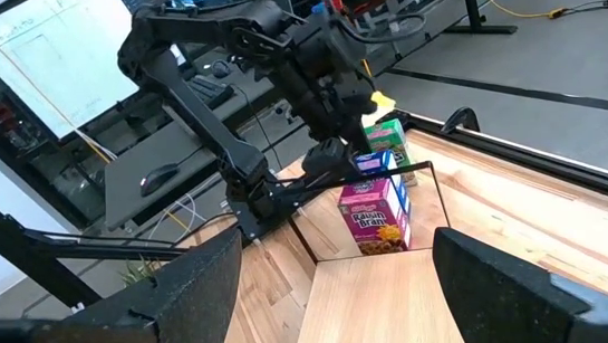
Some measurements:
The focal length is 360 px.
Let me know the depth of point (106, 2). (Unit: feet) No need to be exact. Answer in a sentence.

The camera is 11 ft from point (106, 2).

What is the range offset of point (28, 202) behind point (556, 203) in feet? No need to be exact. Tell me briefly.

by 10 ft

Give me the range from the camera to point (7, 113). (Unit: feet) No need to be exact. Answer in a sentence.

The camera is 11 ft from point (7, 113).

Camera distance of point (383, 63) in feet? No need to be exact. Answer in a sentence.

The camera is 13 ft from point (383, 63).

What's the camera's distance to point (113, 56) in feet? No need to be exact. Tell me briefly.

Roughly 11 ft.

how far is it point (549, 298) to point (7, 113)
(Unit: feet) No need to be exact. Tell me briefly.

About 14 ft.

